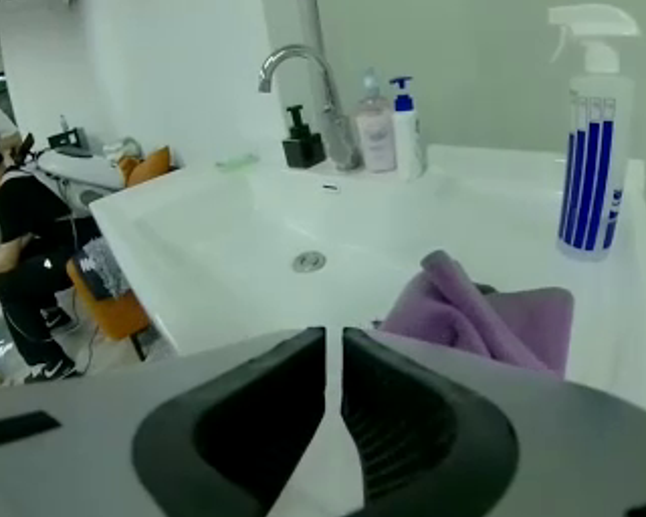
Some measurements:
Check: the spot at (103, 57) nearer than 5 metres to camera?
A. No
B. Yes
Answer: B.
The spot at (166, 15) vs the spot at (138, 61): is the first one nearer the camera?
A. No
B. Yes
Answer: B.
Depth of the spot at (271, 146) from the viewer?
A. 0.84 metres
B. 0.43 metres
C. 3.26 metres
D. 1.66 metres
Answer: A.
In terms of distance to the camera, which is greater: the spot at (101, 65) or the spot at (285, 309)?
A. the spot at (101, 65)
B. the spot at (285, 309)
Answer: A.
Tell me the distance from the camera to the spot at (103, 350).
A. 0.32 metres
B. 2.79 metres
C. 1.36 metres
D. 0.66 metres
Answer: C.
